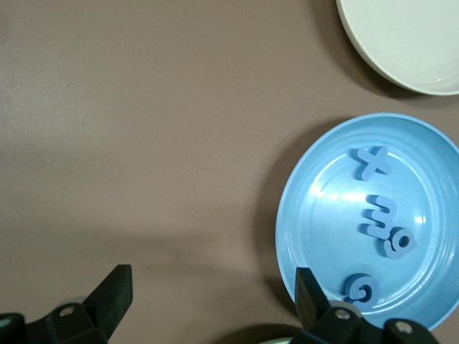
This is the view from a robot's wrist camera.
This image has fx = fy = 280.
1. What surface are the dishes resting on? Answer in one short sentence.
They are on a plain, beige-brown tabletop.
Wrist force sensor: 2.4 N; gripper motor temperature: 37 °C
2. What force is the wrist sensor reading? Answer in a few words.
2.4 N
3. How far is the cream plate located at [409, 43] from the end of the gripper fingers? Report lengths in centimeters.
27.5
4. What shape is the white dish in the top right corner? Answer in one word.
Round
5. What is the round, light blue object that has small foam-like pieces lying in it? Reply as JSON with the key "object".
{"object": "plate"}
